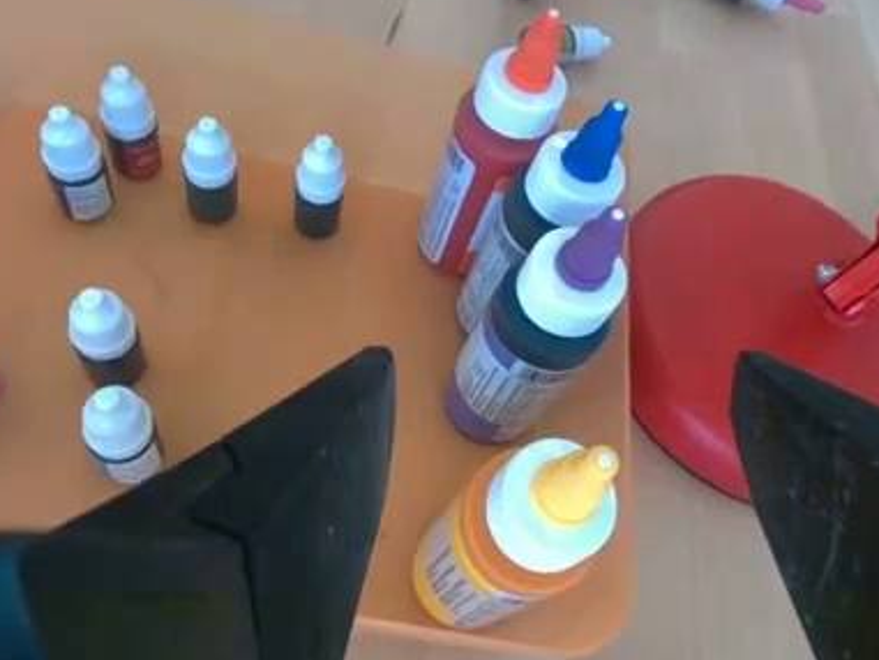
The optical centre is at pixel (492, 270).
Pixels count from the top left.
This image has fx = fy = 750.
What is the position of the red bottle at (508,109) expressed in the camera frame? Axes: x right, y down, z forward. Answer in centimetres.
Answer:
(0.6, -4.8, 23.2)
